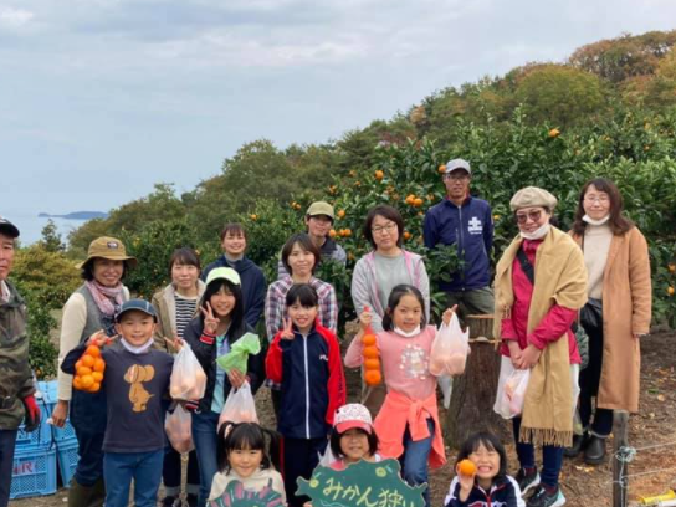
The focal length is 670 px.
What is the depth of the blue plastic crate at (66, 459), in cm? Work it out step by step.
Endpoints: (63, 443), (66, 487)
Physical size ≈ 32.0 cm
Apparent size = √((66 - 63)² + (487 - 443)²) = 44 px
Depth = focal length × physical size / apparent size = 670 × 32.0 / 44 = 487.3 cm
